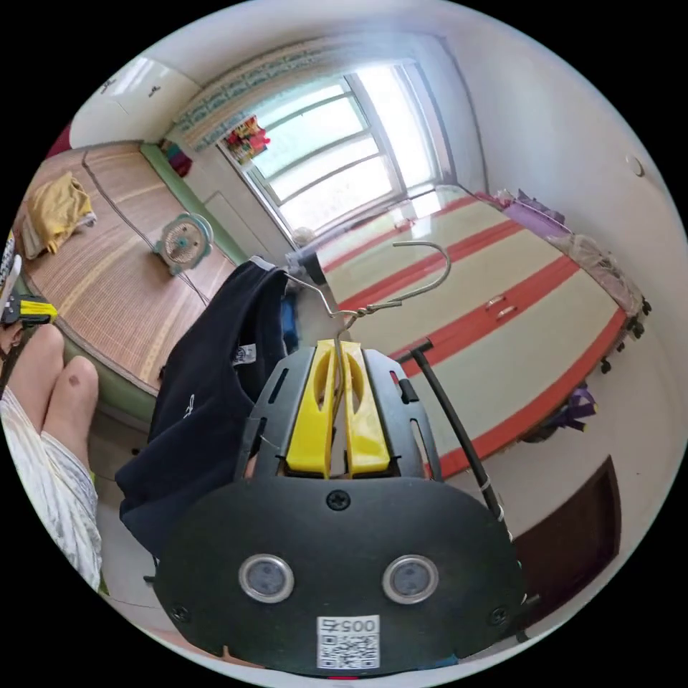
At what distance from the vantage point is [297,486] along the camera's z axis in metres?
0.047

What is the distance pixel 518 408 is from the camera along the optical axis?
2.055 ft

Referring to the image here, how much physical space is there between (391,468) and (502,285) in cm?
125.1

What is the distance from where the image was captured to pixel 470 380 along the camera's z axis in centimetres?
76.7

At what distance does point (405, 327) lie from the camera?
3.327ft

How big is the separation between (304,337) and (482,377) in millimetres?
1732

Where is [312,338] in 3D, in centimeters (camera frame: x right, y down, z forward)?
(-34.3, -9.6, 204.8)

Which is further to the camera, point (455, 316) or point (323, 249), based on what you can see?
point (323, 249)

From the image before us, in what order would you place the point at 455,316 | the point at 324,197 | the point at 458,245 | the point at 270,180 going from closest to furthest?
the point at 455,316, the point at 458,245, the point at 270,180, the point at 324,197

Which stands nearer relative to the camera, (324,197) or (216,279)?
(216,279)

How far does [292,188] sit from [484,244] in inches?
80.40

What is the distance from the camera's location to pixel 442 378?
0.821 metres

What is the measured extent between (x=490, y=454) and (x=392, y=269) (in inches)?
46.54

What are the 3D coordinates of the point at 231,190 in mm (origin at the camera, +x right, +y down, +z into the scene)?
(-1137, -1547, 1424)

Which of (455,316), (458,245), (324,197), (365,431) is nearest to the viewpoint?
(365,431)

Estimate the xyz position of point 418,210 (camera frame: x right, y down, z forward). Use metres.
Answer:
(0.690, -1.300, 1.569)

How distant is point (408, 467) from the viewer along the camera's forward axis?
0.187 ft

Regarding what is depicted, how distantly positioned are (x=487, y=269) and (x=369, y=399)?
131.1 cm

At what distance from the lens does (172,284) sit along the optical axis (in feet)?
2.780

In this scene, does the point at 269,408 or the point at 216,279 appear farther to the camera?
the point at 216,279

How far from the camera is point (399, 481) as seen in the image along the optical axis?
0.158 feet

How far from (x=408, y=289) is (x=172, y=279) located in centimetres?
139.8

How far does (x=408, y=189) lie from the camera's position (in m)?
2.072
